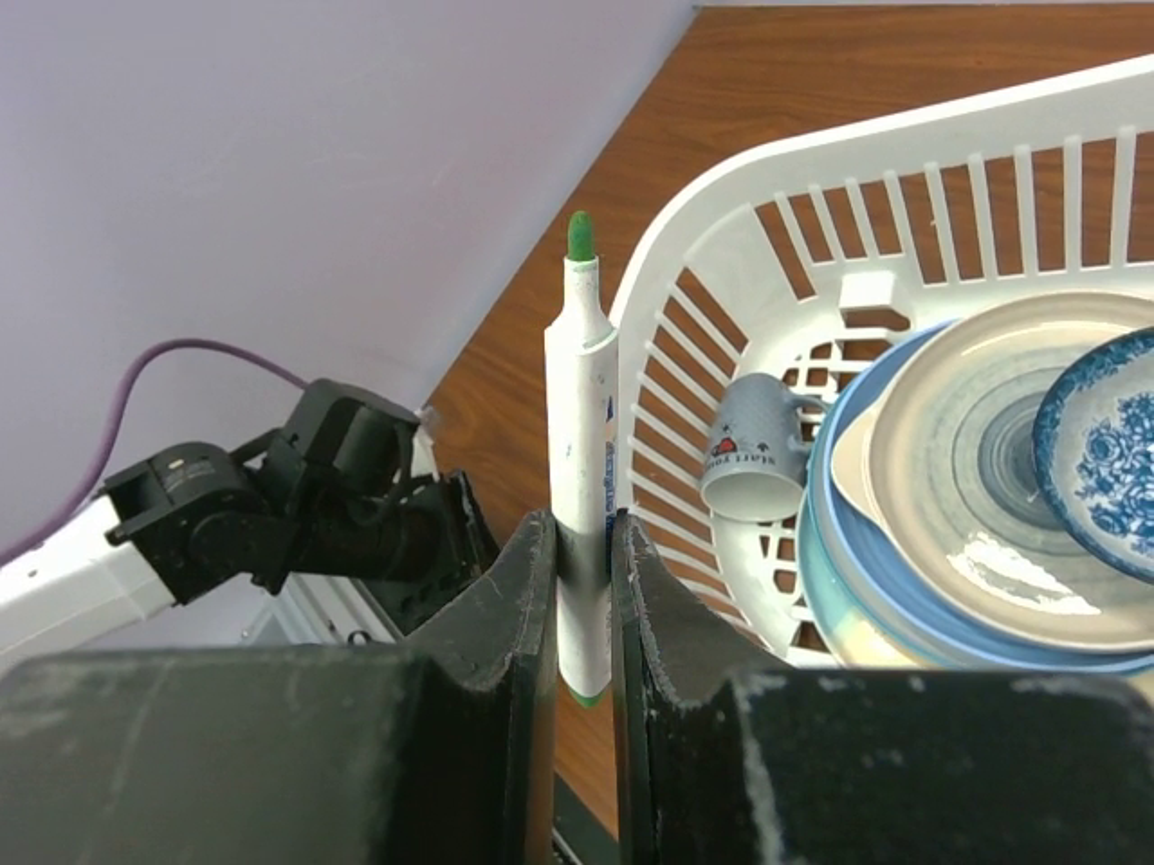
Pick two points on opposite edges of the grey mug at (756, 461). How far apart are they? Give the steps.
Physical size ≈ 10.1 cm
Endpoints: (742, 521), (776, 377)
Size in the image = √((776 − 742)² + (521 − 377)²) = 148 px
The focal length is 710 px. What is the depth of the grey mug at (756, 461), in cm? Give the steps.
Distance from the camera = focal length × physical size / size in the image = 710 × 10.1 / 148 = 48.5 cm
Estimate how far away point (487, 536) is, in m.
0.551
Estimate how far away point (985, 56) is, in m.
0.560
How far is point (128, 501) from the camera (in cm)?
36.6
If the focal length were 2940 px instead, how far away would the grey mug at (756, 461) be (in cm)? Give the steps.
Distance from the camera = focal length × physical size / size in the image = 2940 × 10.1 / 148 = 200.6 cm
